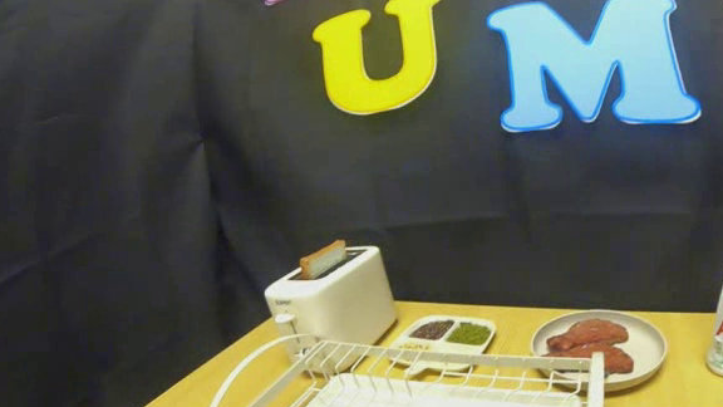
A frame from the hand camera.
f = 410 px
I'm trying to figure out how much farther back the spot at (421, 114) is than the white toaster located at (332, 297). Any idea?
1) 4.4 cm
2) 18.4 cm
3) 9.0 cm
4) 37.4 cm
2) 18.4 cm

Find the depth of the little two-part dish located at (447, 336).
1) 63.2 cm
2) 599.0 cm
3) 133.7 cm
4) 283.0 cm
1) 63.2 cm

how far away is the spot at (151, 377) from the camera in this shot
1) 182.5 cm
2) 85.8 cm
2) 85.8 cm

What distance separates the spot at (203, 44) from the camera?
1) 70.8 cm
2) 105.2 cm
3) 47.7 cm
2) 105.2 cm

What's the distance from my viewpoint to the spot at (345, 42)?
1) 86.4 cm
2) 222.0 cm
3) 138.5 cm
1) 86.4 cm

